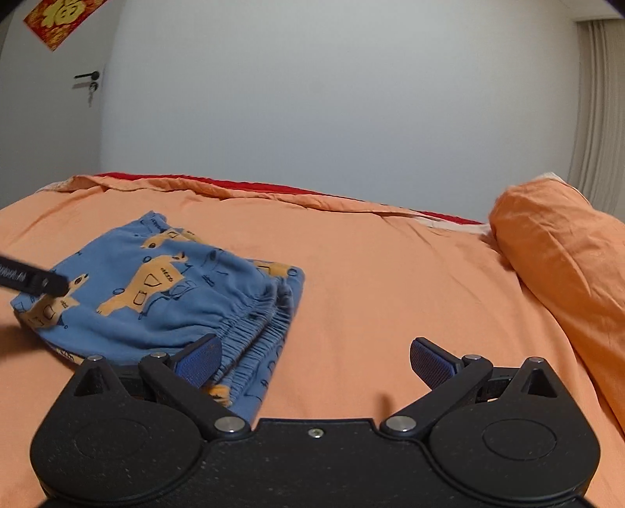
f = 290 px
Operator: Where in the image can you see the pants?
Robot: (156,289)
